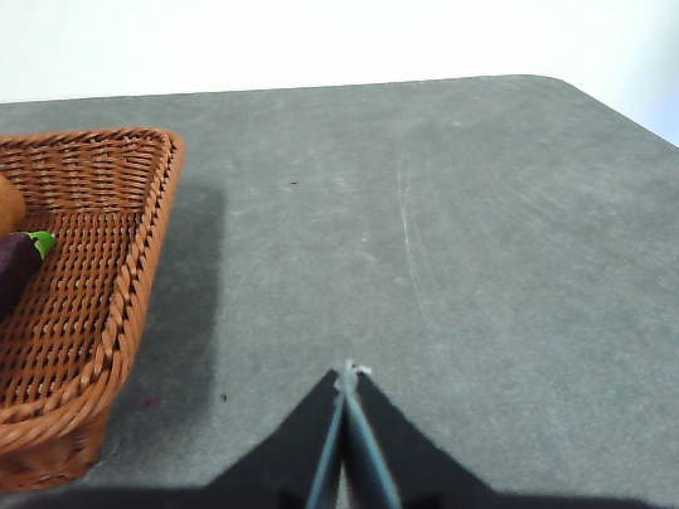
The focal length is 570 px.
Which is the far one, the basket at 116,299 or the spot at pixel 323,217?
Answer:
spot at pixel 323,217
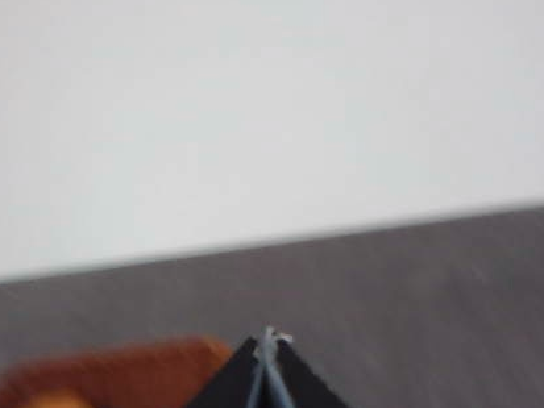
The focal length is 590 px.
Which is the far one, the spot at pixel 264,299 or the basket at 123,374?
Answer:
spot at pixel 264,299
